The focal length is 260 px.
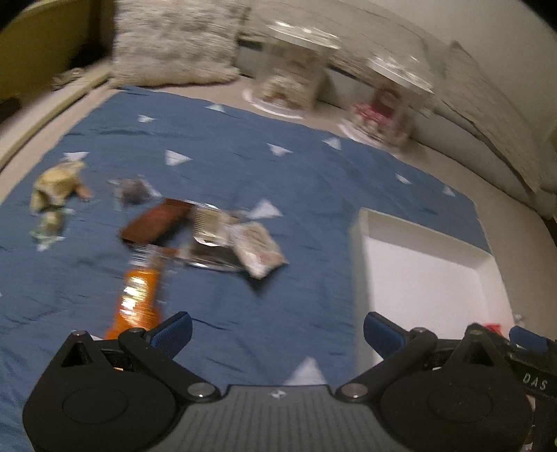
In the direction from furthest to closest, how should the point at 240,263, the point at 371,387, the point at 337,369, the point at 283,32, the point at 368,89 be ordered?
the point at 368,89 → the point at 283,32 → the point at 240,263 → the point at 337,369 → the point at 371,387

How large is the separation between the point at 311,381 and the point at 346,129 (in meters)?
0.64

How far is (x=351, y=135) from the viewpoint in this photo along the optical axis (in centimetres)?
62.8

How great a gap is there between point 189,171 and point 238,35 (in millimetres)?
556

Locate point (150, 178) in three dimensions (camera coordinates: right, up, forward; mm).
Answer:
(-187, 109, 335)

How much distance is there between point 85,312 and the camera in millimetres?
208

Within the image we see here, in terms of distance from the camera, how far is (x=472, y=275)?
16.45 inches

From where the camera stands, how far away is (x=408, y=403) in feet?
0.17

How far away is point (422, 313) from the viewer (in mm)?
334

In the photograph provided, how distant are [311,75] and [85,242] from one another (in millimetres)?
613

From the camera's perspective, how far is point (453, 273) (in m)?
0.40

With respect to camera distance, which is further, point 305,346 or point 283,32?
point 283,32

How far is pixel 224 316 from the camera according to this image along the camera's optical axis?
0.27 meters

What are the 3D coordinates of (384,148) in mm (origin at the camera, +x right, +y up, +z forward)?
(283, 280, 613)

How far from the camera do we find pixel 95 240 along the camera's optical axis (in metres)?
0.26

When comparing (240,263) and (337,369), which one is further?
(240,263)

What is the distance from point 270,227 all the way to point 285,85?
43.2cm

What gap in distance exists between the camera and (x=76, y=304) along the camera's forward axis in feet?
0.68

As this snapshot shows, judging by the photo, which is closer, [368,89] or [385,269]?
[385,269]

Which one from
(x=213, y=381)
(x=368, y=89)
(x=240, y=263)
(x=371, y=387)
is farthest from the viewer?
(x=368, y=89)

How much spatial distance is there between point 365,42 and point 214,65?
48.7 cm

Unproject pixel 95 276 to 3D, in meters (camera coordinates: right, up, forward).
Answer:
(-0.202, -0.025, 0.234)

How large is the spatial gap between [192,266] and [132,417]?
25.4 cm
